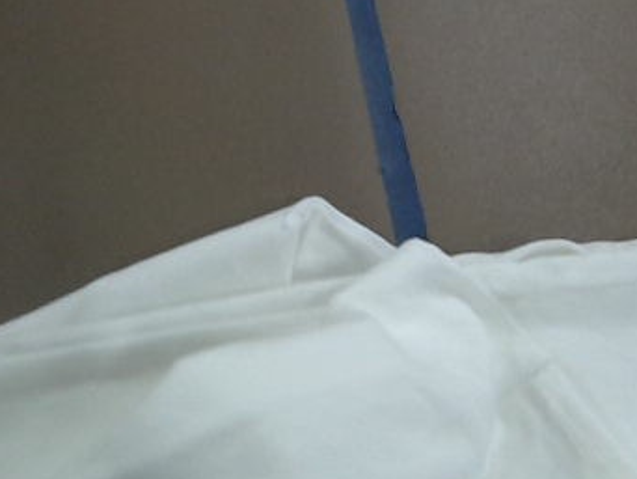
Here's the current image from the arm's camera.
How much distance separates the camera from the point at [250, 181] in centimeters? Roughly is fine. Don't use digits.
Twenty-five centimetres.
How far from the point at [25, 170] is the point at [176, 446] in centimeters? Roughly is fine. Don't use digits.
Ten centimetres.
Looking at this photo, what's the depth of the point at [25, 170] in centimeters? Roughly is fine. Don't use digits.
Twenty-six centimetres.
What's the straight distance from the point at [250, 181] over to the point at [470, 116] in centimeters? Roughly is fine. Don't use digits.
Seven centimetres.
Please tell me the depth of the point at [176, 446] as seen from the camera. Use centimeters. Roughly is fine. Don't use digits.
Twenty centimetres.
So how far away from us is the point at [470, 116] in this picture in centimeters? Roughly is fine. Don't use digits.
Twenty-six centimetres.
